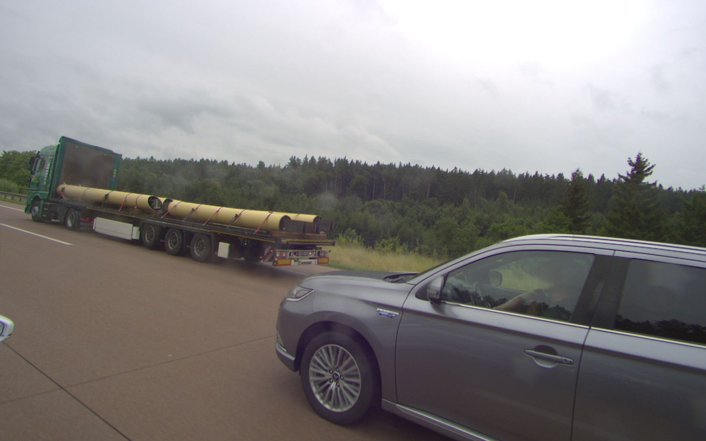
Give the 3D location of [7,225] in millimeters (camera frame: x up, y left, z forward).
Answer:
(201, 13436, 14026)

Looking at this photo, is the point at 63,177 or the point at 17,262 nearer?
the point at 17,262

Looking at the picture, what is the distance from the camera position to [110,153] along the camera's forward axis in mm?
16849

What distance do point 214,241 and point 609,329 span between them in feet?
32.5

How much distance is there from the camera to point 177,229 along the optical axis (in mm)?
11323

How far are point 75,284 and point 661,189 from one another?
145ft

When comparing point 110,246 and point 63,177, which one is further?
point 63,177

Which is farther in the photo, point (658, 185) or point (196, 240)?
point (658, 185)

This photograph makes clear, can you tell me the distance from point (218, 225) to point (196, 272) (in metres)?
3.78

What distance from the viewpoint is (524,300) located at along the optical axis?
117 inches

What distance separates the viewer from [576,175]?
135 ft

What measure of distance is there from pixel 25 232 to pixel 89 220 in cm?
196

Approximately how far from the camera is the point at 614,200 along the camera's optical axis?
35965mm

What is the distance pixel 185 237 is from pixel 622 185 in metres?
40.5

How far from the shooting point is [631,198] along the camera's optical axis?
3521cm

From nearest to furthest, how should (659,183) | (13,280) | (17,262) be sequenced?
(13,280)
(17,262)
(659,183)

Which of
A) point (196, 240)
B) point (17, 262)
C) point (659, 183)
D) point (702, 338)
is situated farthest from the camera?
point (659, 183)

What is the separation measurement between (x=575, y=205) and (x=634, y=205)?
6950 mm

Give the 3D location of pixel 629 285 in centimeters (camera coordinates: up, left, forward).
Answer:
(-31, -158, 208)

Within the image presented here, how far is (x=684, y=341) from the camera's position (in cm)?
250

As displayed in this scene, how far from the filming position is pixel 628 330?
2.92 metres

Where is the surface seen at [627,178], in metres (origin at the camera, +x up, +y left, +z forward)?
(4.92, -26.82, 35.64)

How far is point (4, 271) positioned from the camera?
640 centimetres
